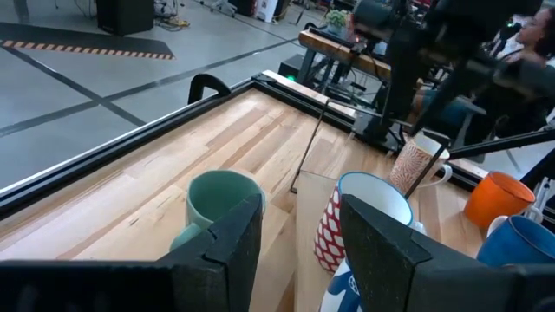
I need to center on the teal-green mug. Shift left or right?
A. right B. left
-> B.
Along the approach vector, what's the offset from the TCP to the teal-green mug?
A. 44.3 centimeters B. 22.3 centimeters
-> B.
